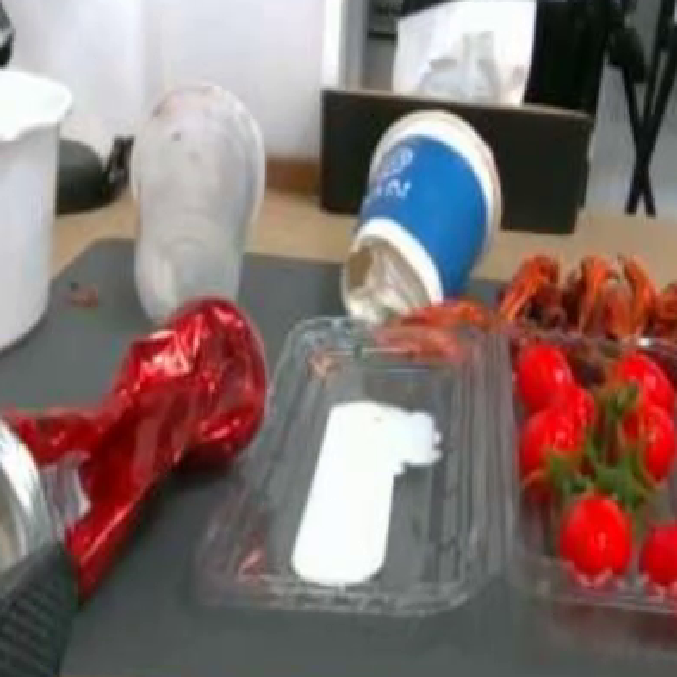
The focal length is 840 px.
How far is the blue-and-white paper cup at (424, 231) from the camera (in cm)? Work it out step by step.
Physical size ≈ 11.8 cm
Opposite edges: (403, 312), (456, 115)
Size in the image = √((456 − 403)² + (312 − 115)²) = 204 px
Depth = focal length × physical size / size in the image = 840 × 11.8 / 204 = 48.6 cm
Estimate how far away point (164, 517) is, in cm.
33.9
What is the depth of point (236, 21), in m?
0.765
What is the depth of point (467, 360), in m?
0.430
